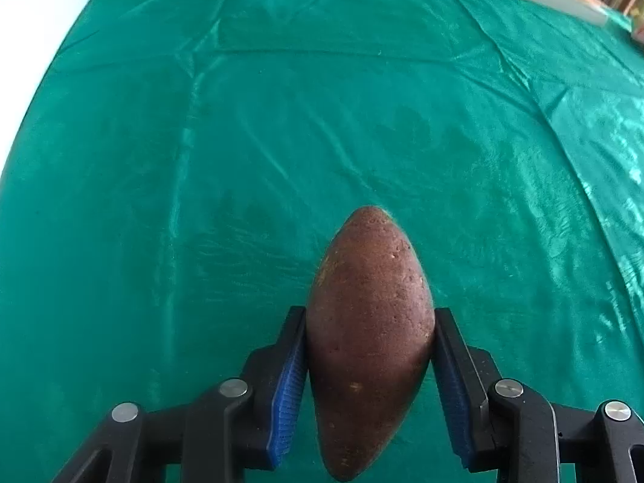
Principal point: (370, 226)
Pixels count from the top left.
Input: Give the brown sweet potato's coordinates in the camera frame, in cm, with axes x right, y forward, z up.
Output: [0.1, 9.2, -2.9]
